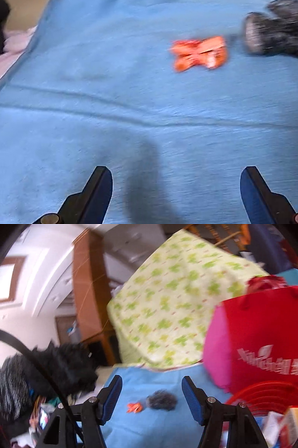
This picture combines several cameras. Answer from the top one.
the orange candy wrapper at [199, 53] real-world length: 7 centimetres.
depth reading for the orange candy wrapper at [199, 53]: 32 centimetres.
